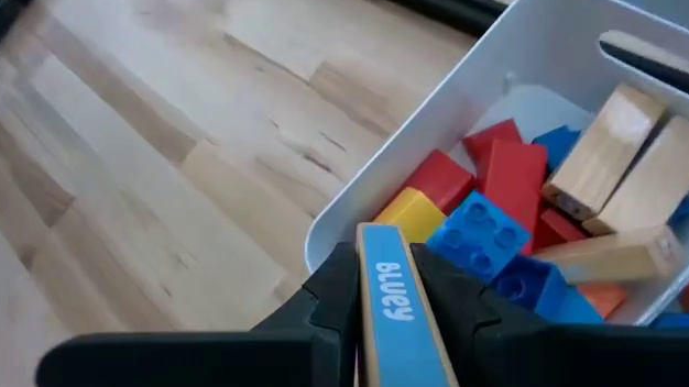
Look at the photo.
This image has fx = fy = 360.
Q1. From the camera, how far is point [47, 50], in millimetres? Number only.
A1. 433

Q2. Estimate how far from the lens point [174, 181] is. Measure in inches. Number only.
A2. 13

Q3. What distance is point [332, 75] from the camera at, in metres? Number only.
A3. 0.30

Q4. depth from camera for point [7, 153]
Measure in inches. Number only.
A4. 16

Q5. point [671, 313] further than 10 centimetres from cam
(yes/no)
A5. yes

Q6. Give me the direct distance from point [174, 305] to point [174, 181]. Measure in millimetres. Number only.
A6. 108

